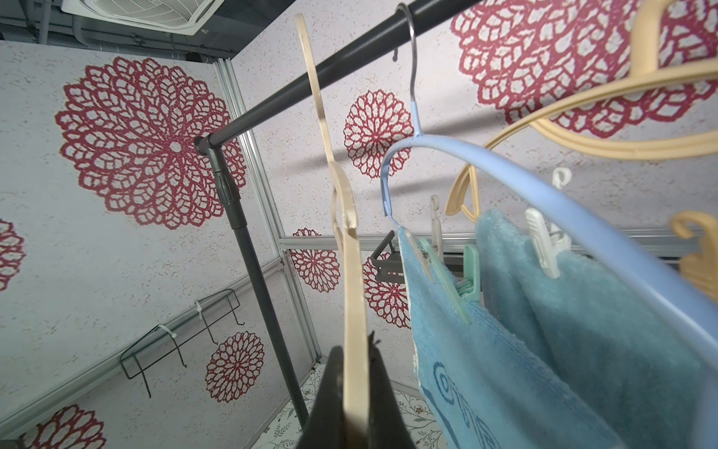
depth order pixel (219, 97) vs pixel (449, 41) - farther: pixel (219, 97)
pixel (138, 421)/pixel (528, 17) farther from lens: pixel (138, 421)
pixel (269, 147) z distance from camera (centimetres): 73.8
